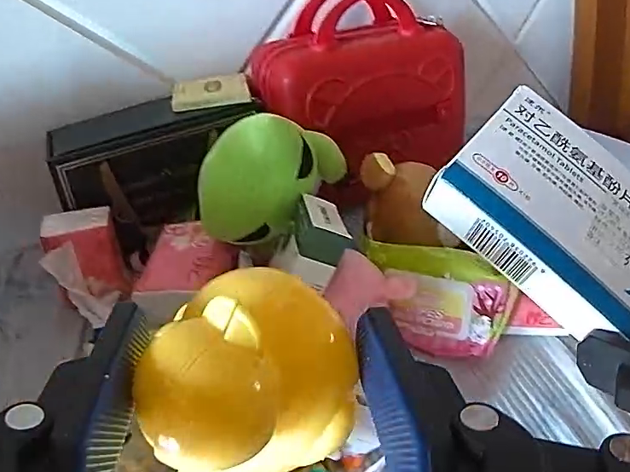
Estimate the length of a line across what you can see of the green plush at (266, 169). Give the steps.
Physical span ~ 13.4 cm
Endpoints: (206, 230), (307, 130)
Apparent span = sqrt((307 - 206)**2 + (230 - 130)**2) = 142 px
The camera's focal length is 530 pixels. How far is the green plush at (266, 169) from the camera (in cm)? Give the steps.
Distance = focal length * physical span / apparent span = 530 * 13.4 / 142 = 50.0 cm
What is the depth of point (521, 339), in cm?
47.1
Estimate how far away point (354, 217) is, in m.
0.588
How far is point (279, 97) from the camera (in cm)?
64.3
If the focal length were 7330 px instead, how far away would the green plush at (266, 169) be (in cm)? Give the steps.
Distance = focal length * physical span / apparent span = 7330 * 13.4 / 142 = 691.7 cm
